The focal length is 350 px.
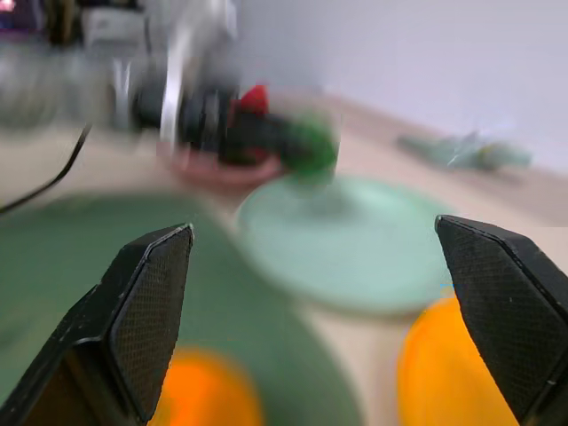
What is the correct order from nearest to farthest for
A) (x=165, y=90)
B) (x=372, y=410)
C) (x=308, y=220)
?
(x=372, y=410) < (x=165, y=90) < (x=308, y=220)

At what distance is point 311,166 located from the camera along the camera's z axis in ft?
0.899

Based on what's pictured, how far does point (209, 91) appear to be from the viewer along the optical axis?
0.820 feet

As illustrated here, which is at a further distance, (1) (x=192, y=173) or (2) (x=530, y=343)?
(1) (x=192, y=173)

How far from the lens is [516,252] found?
0.233 feet

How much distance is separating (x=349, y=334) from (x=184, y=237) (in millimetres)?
161

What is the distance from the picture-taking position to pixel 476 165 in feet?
1.672

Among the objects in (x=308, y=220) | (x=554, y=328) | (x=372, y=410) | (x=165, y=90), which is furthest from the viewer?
(x=308, y=220)

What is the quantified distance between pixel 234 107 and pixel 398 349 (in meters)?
0.195

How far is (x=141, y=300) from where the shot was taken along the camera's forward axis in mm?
67

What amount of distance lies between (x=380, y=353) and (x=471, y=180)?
348mm

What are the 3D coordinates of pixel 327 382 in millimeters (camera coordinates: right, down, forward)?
(26, 92, 189)

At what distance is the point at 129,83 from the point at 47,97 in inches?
2.47

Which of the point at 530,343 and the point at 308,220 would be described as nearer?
the point at 530,343

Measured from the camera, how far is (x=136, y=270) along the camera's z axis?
0.225 ft

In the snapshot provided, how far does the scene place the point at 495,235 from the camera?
7.7 centimetres

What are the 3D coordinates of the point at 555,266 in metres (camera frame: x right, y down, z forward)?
(0.054, 0.011, 0.067)

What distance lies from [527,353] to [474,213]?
361 mm

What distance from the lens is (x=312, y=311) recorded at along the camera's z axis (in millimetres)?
235

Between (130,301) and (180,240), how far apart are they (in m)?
0.029

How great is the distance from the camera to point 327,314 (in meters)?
0.234

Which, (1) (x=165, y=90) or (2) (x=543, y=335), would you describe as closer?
(2) (x=543, y=335)

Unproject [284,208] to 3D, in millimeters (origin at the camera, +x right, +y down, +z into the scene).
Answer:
(5, -4, 350)
